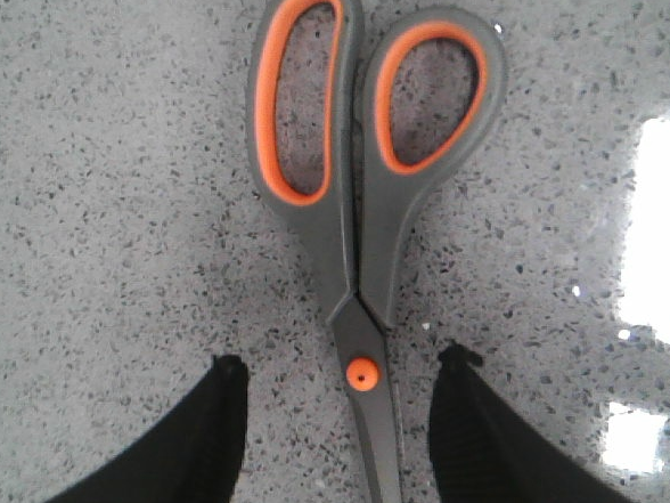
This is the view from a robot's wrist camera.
Measured from the camera, the spot at x=270, y=443 is 193 mm away.
A string stretched from the spot at x=362, y=72 to the spot at x=166, y=155 would measure 75 mm.
From where the picture was taken, the spot at x=166, y=155 is about 196 mm away.
Looking through the camera, the spot at x=267, y=188 is about 174 mm away.
From where the picture was taken, the spot at x=196, y=374 is about 199 mm away.
The actual distance between the spot at x=38, y=69 and the spot at x=517, y=272 is close to 184 mm.
From the lens, the spot at x=38, y=69 is about 208 mm away.
